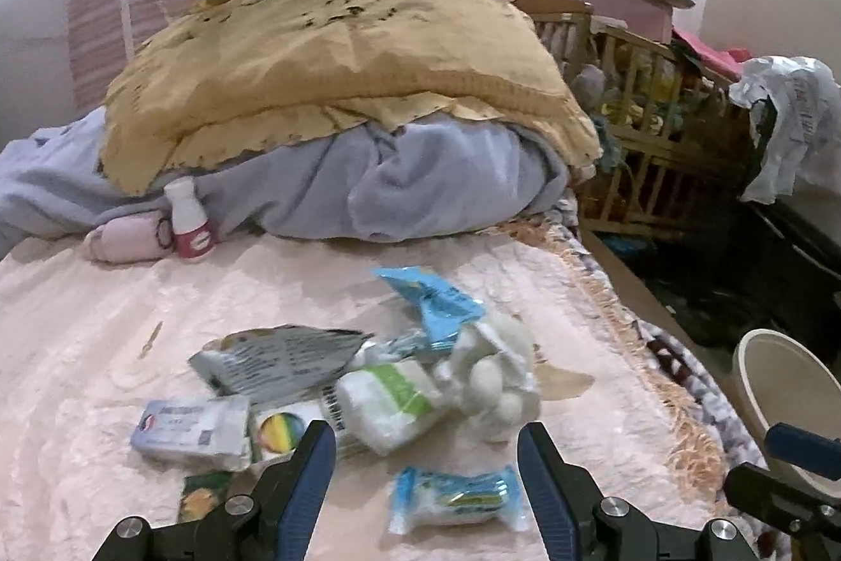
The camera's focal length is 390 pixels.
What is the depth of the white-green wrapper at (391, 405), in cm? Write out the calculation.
Real size: about 5.8 cm
Opposite edges: (369, 366), (412, 440)
Size in pixels = sqrt((412 - 369)^2 + (440 - 366)^2) = 86 px
Distance from the camera = focal length * real size / size in pixels = 390 * 5.8 / 86 = 26.3 cm
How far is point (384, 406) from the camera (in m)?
0.249
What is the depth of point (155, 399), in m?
0.288
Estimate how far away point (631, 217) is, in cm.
110.0
